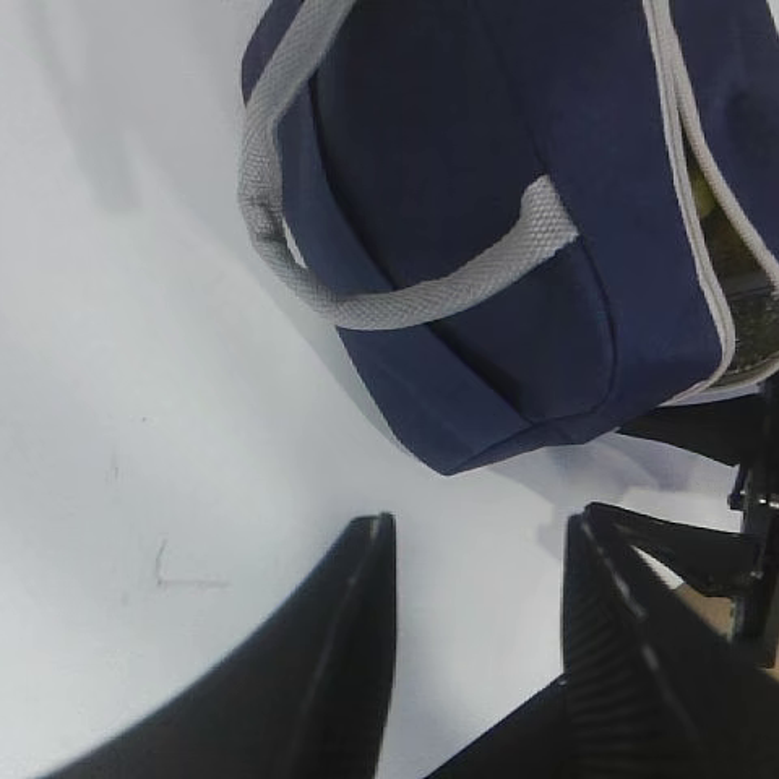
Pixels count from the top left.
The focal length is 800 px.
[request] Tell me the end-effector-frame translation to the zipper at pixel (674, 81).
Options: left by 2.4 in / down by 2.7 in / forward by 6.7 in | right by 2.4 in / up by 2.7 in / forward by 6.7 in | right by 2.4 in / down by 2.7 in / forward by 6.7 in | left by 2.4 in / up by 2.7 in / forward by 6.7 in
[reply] right by 2.4 in / up by 2.7 in / forward by 6.7 in
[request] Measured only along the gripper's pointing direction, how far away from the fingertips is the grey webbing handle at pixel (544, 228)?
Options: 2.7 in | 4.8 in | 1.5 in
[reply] 4.8 in
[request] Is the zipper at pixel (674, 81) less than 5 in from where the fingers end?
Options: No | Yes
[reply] No
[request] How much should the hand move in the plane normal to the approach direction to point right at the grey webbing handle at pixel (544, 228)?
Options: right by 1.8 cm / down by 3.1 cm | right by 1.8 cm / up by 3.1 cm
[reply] right by 1.8 cm / up by 3.1 cm
